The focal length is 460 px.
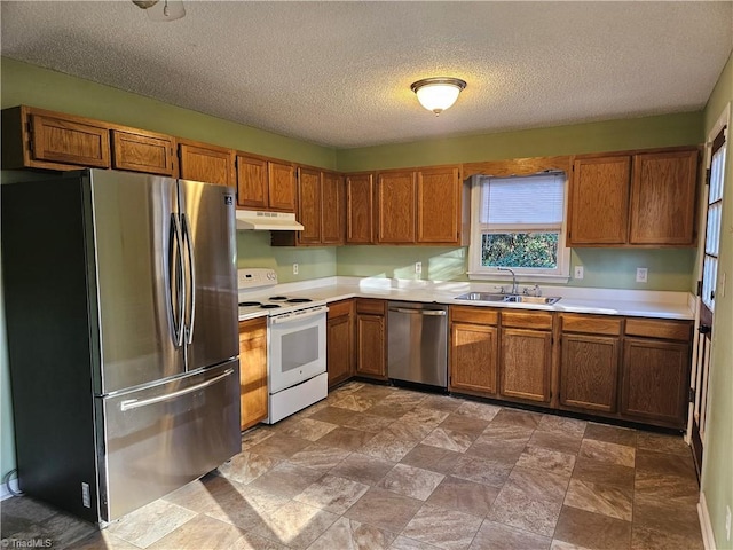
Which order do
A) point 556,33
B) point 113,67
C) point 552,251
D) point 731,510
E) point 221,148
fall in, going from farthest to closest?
point 552,251 > point 221,148 > point 113,67 > point 556,33 > point 731,510

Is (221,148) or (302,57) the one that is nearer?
(302,57)

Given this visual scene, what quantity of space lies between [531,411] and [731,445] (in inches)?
82.6

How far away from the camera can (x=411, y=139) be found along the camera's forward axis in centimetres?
465

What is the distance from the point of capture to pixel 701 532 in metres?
2.26

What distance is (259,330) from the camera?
11.2ft

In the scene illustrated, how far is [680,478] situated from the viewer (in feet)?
9.05

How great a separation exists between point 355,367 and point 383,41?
10.2 feet

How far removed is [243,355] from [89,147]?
160 centimetres

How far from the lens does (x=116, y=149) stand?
9.02ft

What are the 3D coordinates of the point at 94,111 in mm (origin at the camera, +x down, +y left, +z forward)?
(-1029, 1715, 2932)

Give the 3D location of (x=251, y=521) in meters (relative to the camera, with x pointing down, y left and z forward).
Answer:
(1.26, 0.59, 2.38)

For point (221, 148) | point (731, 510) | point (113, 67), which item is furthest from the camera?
point (221, 148)

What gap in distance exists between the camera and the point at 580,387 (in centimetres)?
362

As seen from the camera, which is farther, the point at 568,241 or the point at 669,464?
the point at 568,241

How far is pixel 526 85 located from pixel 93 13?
2.39 meters

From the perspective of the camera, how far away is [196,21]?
2086 millimetres

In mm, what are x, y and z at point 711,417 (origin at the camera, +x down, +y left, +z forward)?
(718, -1739, 2342)

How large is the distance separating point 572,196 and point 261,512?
323 cm

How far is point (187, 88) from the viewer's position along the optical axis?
304 centimetres

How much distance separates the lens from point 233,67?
8.66 feet

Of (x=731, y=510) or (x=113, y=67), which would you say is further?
(x=113, y=67)

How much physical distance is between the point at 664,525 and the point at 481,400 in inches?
71.4
